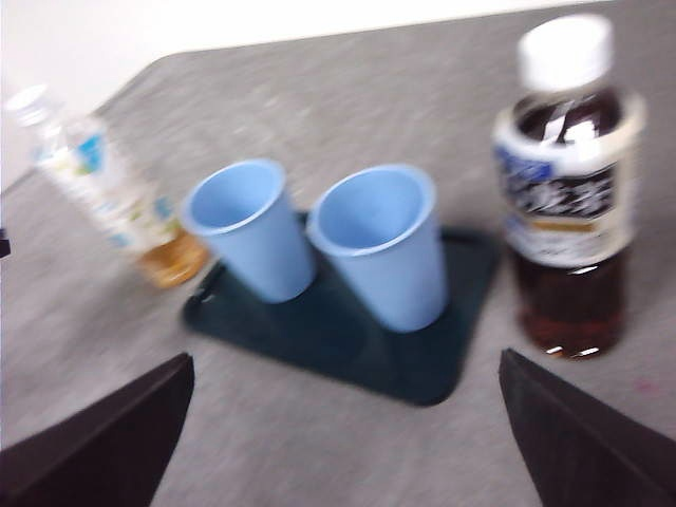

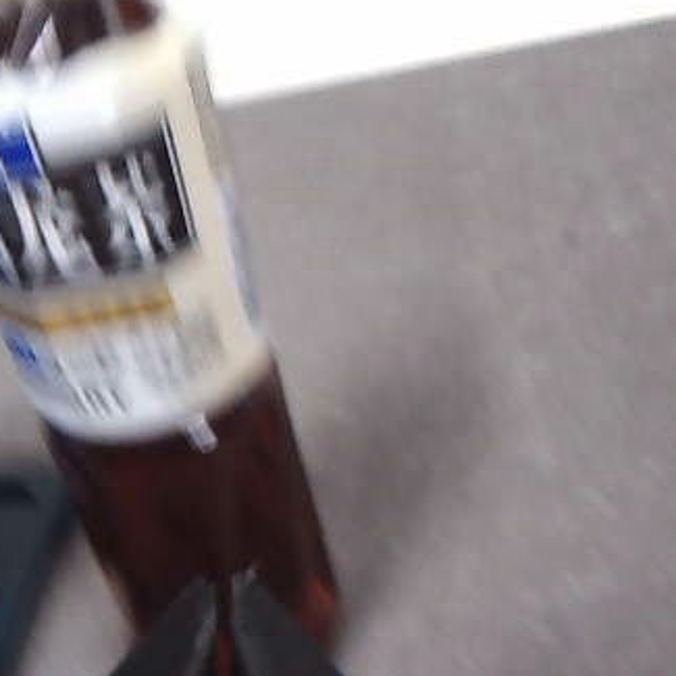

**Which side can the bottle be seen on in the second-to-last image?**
right

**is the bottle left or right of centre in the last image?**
left

